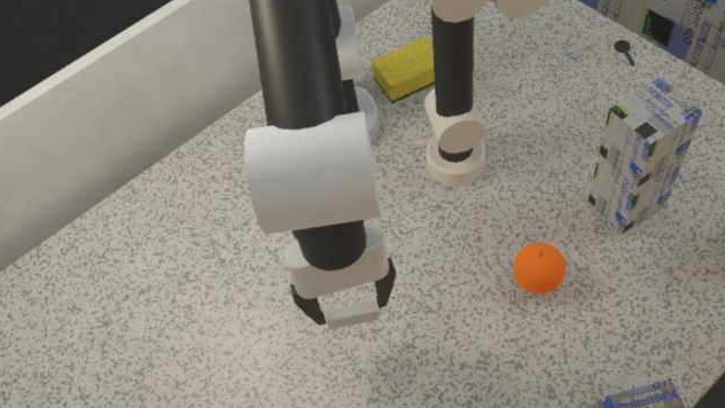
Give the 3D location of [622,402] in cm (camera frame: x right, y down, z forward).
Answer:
(29.1, 22.3, 80.2)

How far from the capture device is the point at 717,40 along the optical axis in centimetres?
148.6

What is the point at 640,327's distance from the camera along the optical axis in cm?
89.4

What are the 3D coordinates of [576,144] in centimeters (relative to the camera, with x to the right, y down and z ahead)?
(31.3, -8.6, 106.1)

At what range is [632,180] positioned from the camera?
0.874 metres

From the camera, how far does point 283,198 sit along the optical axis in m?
0.615

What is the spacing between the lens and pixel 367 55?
1.216 metres

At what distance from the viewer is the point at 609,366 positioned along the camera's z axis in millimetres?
872

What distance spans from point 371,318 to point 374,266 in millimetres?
122

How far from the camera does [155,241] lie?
1.062 m

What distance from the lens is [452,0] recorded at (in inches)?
30.56

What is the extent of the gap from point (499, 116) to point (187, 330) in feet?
1.800

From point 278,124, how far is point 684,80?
739 mm

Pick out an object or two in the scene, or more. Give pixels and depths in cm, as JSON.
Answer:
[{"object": "block", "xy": [352, 314], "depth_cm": 85.1}, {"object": "sponge", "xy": [405, 69], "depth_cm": 113.2}]
